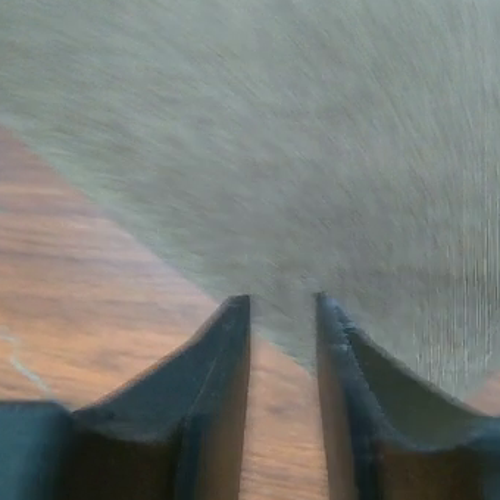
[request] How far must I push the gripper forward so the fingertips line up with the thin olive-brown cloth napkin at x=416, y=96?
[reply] Approximately 2.4 inches.
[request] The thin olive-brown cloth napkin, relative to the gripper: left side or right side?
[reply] Right.
